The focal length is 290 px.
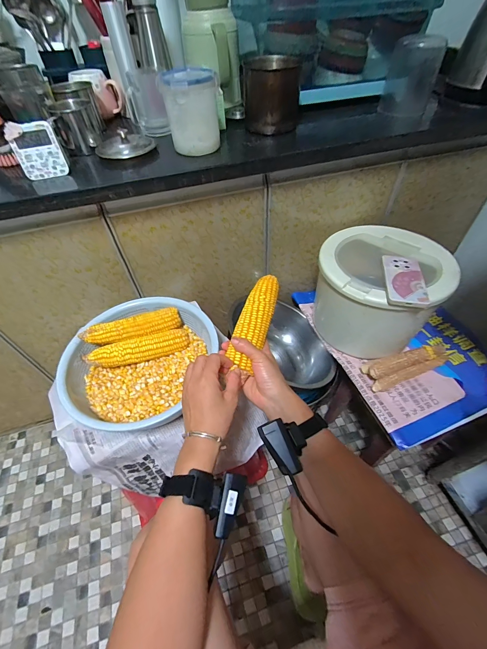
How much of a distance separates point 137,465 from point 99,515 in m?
0.489

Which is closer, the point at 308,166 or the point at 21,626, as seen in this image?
the point at 308,166

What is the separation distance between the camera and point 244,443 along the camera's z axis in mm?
585

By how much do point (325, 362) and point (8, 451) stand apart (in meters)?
1.097

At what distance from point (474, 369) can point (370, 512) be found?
54.9 cm

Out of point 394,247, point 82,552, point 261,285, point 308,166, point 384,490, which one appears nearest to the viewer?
point 384,490

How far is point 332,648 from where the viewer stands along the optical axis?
1.259 ft

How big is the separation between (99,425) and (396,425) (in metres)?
0.585

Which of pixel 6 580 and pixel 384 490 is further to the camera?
pixel 6 580

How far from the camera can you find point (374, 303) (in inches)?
22.80

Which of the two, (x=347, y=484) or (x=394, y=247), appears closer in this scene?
(x=347, y=484)

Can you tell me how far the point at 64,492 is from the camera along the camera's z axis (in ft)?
2.977

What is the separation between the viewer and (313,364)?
0.756 meters

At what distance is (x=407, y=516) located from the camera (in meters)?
0.325

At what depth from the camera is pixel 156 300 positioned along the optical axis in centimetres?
62.7

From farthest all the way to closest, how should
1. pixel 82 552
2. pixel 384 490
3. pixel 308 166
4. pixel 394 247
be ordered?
1. pixel 82 552
2. pixel 394 247
3. pixel 308 166
4. pixel 384 490

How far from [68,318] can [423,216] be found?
98.2 centimetres

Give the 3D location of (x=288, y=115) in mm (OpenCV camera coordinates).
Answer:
(93, -427, 590)

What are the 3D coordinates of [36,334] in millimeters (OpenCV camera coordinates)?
(-522, 24, 727)

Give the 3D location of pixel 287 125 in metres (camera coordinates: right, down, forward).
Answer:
(0.091, -0.412, 0.599)

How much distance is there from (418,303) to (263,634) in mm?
848

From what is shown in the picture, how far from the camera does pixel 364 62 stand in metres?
0.676

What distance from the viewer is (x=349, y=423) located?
1007mm
